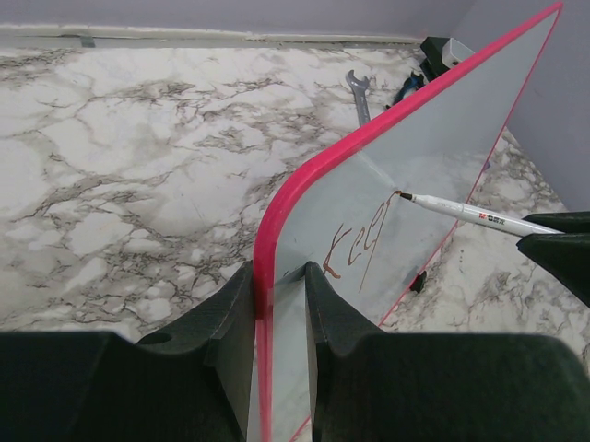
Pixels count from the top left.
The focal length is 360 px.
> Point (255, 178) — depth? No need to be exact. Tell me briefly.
18 in, roughly.
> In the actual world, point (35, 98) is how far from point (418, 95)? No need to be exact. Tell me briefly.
Somewhere around 17 in.
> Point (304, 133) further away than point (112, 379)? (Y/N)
Y.
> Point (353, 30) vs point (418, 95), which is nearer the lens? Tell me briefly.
point (418, 95)
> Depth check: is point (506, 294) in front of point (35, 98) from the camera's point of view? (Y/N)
N.
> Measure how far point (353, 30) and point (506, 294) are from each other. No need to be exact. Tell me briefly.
~22 in
